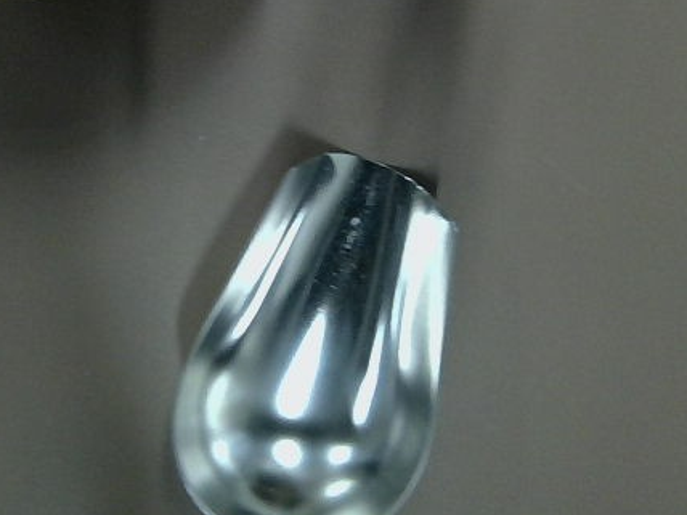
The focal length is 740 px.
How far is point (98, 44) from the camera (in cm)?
28.8
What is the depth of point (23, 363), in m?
0.30
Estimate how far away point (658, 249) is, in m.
0.32
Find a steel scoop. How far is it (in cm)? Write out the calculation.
Position in the image: (304, 411)
Endpoints: (190, 355), (437, 382)
Size in pixels = sqrt((437 - 190)**2 + (382 - 355)**2) = 248 px
Actual size ~ 10.1 cm
Distance = focal length * actual size / size in pixels = 740 * 10.1 / 248 = 30.1 cm
